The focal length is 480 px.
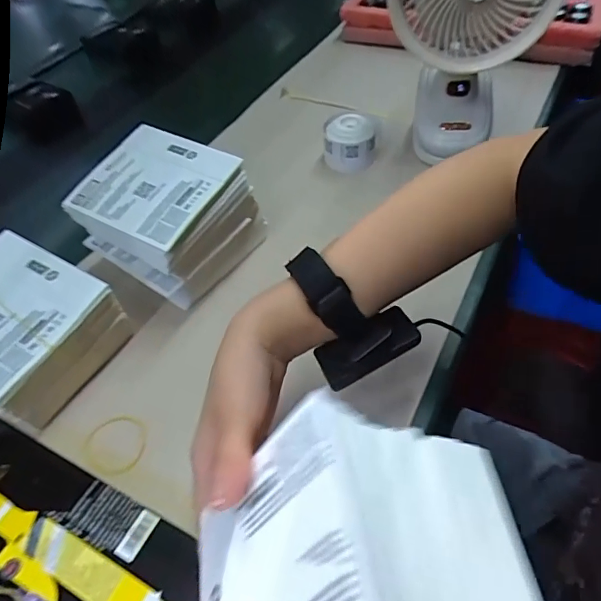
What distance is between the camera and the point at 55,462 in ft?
1.185

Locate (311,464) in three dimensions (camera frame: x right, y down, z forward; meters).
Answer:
(0.004, 0.066, 0.193)

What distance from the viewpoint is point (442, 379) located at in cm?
39.4

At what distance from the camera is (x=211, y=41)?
3.401 feet

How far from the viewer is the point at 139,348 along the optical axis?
43.9cm

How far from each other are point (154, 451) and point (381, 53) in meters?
0.718

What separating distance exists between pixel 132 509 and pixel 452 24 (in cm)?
54.4

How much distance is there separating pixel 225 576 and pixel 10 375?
22.0cm

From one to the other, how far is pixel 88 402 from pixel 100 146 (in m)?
0.583

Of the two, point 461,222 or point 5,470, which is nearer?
point 461,222

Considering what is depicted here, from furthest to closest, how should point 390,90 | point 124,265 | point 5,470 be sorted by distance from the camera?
point 390,90
point 124,265
point 5,470

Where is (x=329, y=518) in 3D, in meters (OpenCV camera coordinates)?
(0.011, 0.079, 0.172)

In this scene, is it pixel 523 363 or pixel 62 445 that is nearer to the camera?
pixel 62 445

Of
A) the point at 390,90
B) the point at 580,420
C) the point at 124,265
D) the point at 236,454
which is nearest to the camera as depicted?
the point at 236,454

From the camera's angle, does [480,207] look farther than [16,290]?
No

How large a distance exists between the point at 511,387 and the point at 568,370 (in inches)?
2.50

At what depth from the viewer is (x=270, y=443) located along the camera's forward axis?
0.740 ft

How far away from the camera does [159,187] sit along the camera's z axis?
0.415 meters

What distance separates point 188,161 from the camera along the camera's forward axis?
0.432 m

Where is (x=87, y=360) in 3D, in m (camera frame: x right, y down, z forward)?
(-0.176, 0.050, 0.393)

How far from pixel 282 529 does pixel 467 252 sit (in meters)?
0.213

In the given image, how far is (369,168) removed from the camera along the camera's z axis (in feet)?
1.875

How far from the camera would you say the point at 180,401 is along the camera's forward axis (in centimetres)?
38.2
